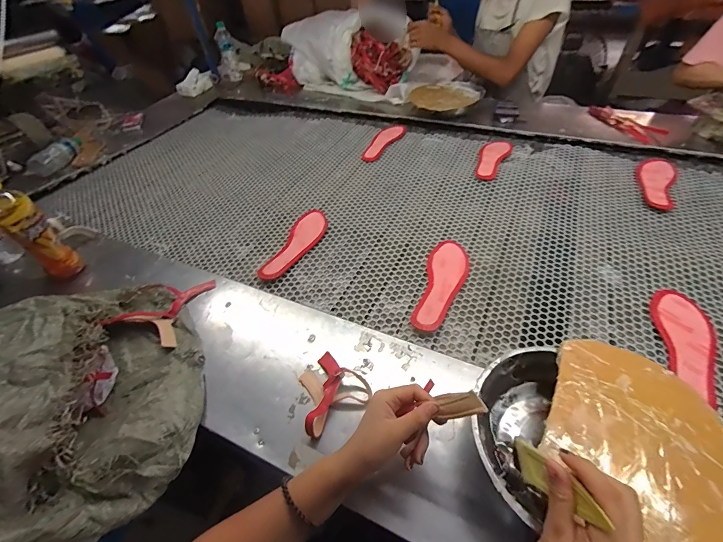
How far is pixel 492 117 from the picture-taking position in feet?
3.615

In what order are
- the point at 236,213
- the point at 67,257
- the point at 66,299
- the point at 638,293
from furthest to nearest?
the point at 236,213 → the point at 67,257 → the point at 638,293 → the point at 66,299

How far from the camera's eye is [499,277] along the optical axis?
2.195ft

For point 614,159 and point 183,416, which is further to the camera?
point 614,159

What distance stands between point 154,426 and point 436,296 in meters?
0.490

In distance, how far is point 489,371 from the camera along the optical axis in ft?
1.448

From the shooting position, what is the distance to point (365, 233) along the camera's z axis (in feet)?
2.600

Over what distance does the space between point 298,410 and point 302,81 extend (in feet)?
4.545

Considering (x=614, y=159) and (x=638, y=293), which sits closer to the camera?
(x=638, y=293)

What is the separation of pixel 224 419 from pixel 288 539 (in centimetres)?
18.4

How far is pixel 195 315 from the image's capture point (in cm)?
61.1

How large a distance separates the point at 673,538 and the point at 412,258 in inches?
20.68

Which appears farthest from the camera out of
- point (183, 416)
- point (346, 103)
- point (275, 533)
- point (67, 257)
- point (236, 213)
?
point (346, 103)

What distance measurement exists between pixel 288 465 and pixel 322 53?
1.414 meters

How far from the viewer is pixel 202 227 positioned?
33.98 inches

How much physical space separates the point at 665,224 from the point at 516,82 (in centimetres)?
79.5

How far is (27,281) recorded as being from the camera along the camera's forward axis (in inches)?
27.89

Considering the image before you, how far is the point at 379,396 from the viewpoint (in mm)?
391

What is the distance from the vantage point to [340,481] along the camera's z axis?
364 millimetres

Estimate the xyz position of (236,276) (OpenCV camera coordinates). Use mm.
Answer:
(-267, 12, 723)

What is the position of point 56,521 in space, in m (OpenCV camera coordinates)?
(-0.320, 0.263, 0.353)

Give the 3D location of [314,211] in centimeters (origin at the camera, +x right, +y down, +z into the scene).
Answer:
(-11.8, -15.0, 84.9)

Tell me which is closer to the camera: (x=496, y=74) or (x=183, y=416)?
(x=183, y=416)
